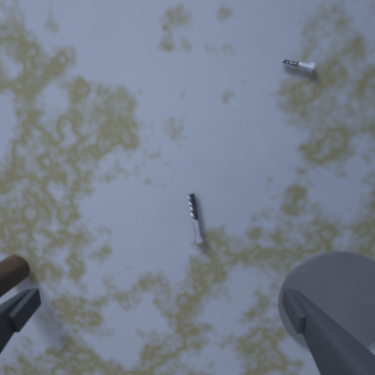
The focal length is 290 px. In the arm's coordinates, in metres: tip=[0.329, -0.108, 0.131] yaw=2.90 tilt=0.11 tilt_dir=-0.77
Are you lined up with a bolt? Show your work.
Bolt: pixel (195, 220)
Where the gripper would land: (191, 209)
Error right in the picture: about 0.004 m
Error up in the picture: about -0.006 m
Picture right, in the arm's axes = (cos(yaw), sin(yaw)) = (cos(2.90), sin(2.90)) = (-0.971, 0.239)
Picture up, in the arm's axes = (-sin(yaw), cos(yaw)) = (-0.239, -0.971)
Move = error right * picture right + error up * picture up = 0.004 * (-0.971, 0.239) + (-0.006) * (-0.239, -0.971) = (-0.002, 0.007) m
New position = tip + move = (0.329, -0.108) + (-0.002, 0.007) = (0.327, -0.101) m
Length of the move = sqrt((-0.002)^2 + 0.007^2) = 0.007 m
Lined up (within 0.02 m)? 0.007 < 0.02, so yes
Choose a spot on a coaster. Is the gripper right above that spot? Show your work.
Coaster: pixel (346, 294)
Where the gripper would land: (191, 209)
Error right in the picture: about 0.117 m
Error up in the picture: about -0.062 m
Picture right, in the arm's axes = (cos(yaw), sin(yaw)) = (cos(2.90), sin(2.90)) = (-0.971, 0.239)
Picture up, in the arm's axes = (-sin(yaw), cos(yaw)) = (-0.239, -0.971)
Move = error right * picture right + error up * picture up = 0.117 * (-0.971, 0.239) + (-0.062) * (-0.239, -0.971) = (-0.099, 0.088) m
New position = tip + move = (0.329, -0.108) + (-0.099, 0.088) = (0.230, -0.020) m
Length of the move = sqrt((-0.099)^2 + 0.088^2) = 0.132 m
Lined up (within 0.02 m)? 0.132 >= 0.02, so no
